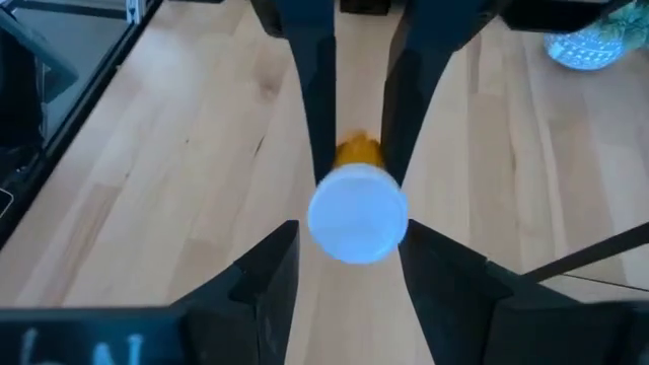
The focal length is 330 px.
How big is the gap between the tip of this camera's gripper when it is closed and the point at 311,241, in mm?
226

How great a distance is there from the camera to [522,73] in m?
0.43

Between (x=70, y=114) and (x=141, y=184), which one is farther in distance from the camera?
(x=70, y=114)

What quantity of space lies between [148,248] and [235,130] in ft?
0.54

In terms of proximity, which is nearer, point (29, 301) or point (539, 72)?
point (29, 301)

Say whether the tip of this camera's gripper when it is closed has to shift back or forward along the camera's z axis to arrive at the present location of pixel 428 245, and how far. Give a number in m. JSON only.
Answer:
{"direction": "back", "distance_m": 0.021}

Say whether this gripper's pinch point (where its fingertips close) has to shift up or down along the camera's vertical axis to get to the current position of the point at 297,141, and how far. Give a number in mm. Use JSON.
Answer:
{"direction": "up", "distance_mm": 66}

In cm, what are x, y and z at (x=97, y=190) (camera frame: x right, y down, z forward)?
(-25.2, 1.0, 36.6)

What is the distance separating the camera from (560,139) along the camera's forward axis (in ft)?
1.25

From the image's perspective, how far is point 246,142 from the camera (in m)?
0.39

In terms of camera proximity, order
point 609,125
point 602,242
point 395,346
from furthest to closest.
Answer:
point 609,125
point 395,346
point 602,242

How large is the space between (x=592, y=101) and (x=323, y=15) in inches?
17.96

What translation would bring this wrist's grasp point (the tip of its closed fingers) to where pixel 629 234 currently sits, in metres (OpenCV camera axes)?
(0.166, 0.012, 0.077)

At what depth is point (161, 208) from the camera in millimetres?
353

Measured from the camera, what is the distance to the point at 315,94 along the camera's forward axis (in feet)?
0.36

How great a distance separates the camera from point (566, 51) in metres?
0.41

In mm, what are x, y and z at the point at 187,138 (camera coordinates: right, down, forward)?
(-163, -52, 397)

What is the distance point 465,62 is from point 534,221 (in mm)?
232

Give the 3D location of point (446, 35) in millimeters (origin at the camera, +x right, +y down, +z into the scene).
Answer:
(39, -46, 103)

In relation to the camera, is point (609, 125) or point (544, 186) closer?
point (544, 186)

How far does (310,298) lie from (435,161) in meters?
0.20

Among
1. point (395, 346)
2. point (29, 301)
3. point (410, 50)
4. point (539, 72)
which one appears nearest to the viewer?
point (410, 50)

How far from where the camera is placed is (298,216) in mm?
343

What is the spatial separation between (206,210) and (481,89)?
0.37 meters

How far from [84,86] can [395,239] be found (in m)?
0.51

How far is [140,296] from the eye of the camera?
1.014 feet

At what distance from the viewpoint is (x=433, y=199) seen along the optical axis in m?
0.35
